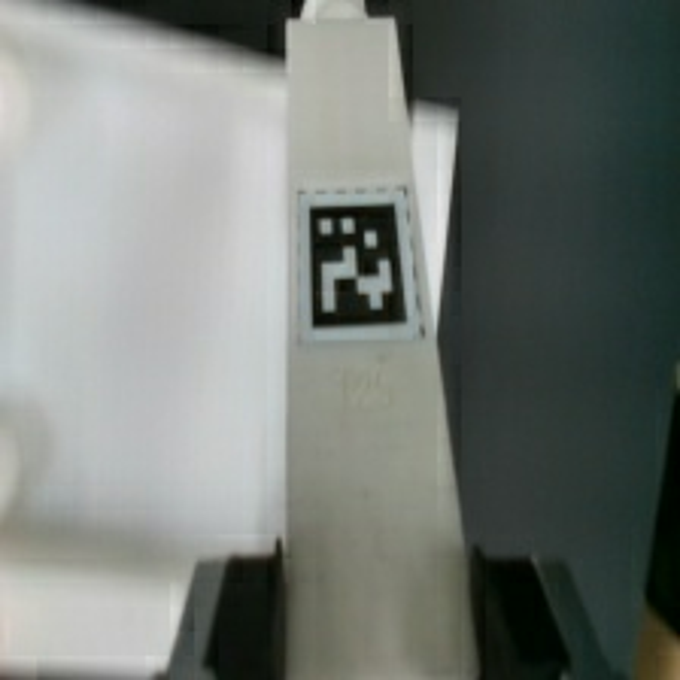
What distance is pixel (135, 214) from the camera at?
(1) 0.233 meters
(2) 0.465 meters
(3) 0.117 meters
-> (1) 0.233 meters
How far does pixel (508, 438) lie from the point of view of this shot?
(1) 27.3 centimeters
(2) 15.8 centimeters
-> (1) 27.3 centimeters
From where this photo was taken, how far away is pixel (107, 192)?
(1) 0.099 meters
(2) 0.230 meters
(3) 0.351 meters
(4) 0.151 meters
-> (2) 0.230 meters
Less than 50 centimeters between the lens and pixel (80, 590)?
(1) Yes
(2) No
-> (1) Yes
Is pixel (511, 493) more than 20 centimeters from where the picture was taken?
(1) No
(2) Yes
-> (2) Yes
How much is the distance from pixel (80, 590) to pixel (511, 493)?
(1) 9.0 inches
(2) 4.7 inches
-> (1) 9.0 inches
